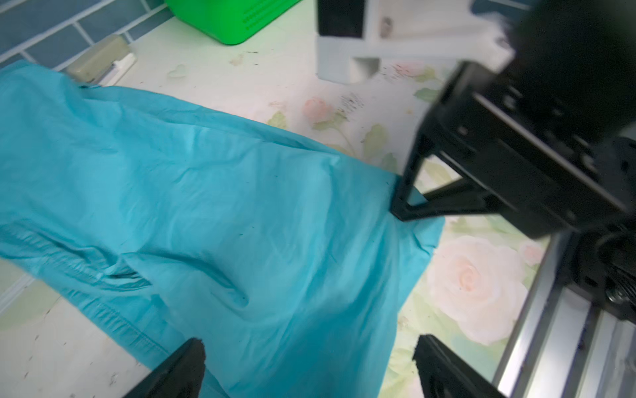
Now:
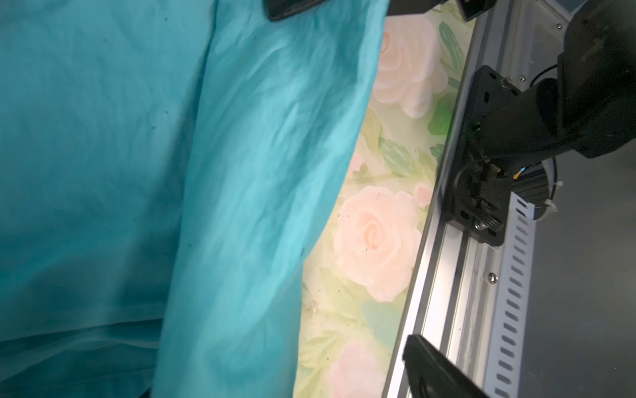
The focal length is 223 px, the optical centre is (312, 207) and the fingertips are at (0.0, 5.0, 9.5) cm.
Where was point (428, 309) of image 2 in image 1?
[535, 371]
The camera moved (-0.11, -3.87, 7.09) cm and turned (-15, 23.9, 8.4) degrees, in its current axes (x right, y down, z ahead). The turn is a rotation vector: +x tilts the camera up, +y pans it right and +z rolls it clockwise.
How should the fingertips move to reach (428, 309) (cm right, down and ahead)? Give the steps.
In image 1: (535, 371)
Lens distortion: small
Without the rotation = (535, 371) rotated by (15, -23.9, -8.4) degrees = (396, 251)
Shift in y = 251 − 309 = -58 px
Pixels from centre = 251 − 207 = 44 px
Depth = (focal length × move down − pixels from centre × move ahead) / shift = (223 × (-3.87) − 44 × 7.09) / (-58) = (-863.01 − 311.96) / (-58) = -1174.97 / (-58) = 20.3 cm
Right of the camera ≈ 10.6 cm
Down from the camera ≈ 8.6 cm
Offset = (right, down, depth) − fingertips = (10.6, 8.6, 20.3) − (0.0, 5.0, 9.5) = (10.6, 3.6, 10.8) cm
Between the fingers? no
